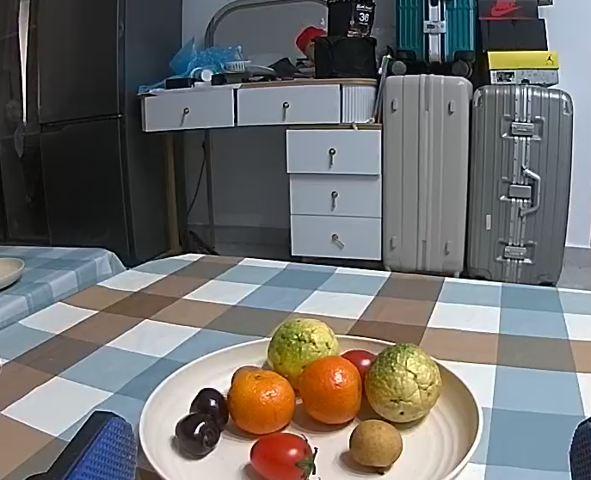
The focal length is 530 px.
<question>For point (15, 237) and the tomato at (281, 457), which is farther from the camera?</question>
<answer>point (15, 237)</answer>
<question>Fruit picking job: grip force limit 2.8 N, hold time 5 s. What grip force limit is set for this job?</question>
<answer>2.8 N</answer>
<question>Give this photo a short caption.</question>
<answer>Fruit plate on a checked tablecloth</answer>
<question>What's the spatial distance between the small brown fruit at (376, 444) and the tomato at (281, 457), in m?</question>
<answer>0.05 m</answer>
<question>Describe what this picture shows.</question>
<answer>A plate of mixed fruit sits on a table with a checked cloth, with a white desk and suitcases in the background.</answer>
